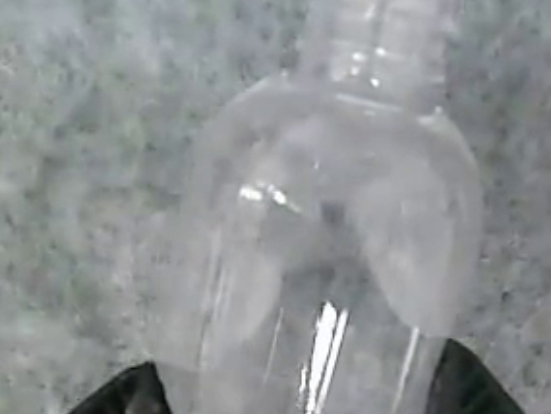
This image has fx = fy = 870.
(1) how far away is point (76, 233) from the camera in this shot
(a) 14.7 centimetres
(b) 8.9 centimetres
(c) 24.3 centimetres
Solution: a
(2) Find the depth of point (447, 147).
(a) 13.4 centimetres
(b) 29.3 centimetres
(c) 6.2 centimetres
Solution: a
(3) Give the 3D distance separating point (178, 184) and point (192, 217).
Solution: 0.6 centimetres
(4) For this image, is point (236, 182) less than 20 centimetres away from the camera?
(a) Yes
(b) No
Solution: a
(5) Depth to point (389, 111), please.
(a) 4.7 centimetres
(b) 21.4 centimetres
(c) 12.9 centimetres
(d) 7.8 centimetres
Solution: c
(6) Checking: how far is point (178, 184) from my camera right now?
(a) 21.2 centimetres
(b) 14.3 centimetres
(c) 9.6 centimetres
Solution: b
